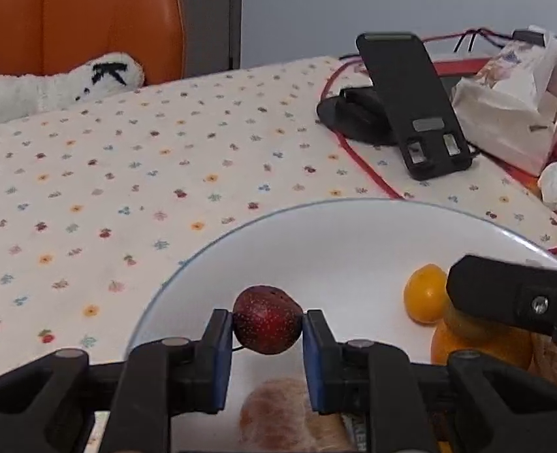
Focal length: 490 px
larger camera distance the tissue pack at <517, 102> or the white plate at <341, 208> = the tissue pack
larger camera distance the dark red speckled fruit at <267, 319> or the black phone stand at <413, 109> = the black phone stand
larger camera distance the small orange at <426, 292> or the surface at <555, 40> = the surface at <555, 40>
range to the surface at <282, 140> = 35.3 cm
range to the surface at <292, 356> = 19.8 cm
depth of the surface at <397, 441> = 6.8 cm
